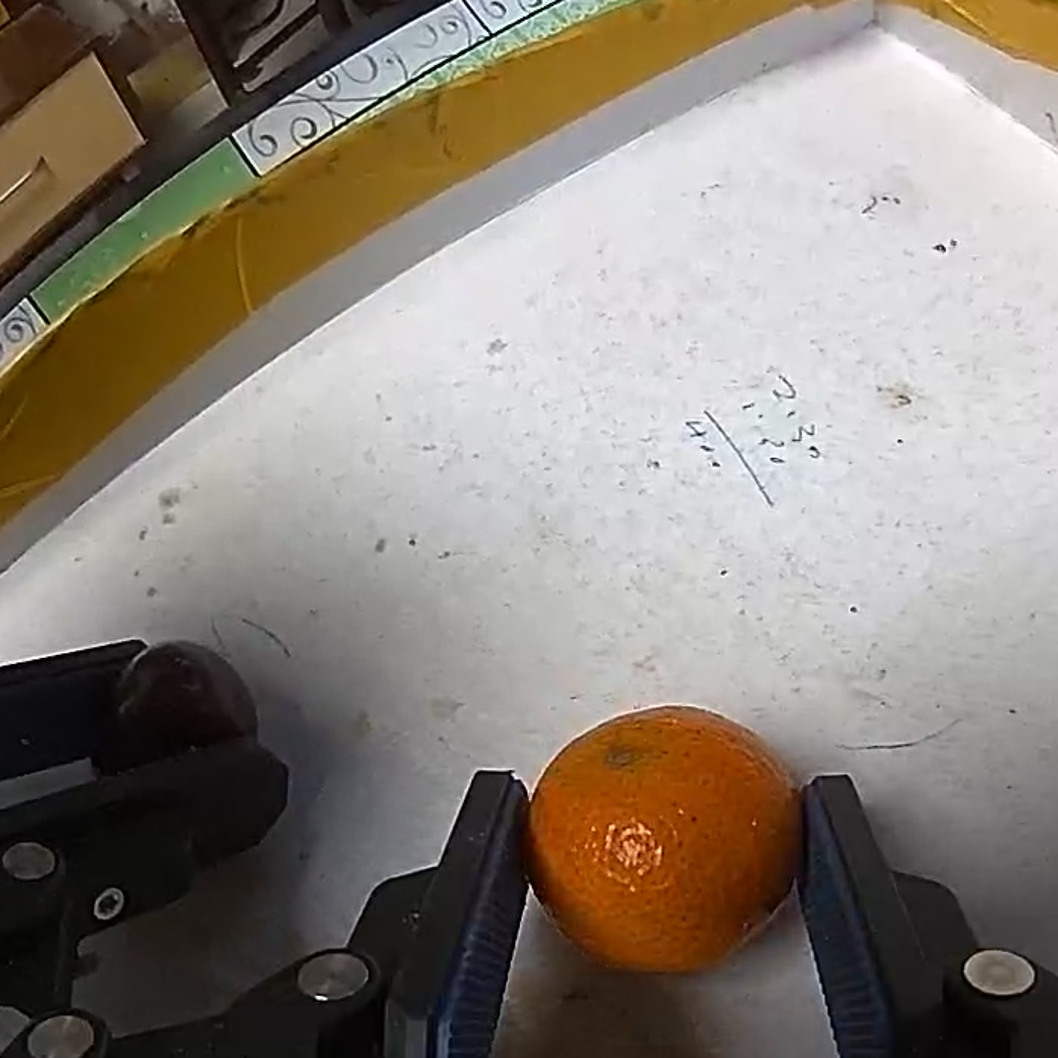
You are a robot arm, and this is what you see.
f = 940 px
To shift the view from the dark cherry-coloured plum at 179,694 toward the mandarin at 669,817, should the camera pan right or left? right
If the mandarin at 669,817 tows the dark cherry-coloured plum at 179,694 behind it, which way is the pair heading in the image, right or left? right
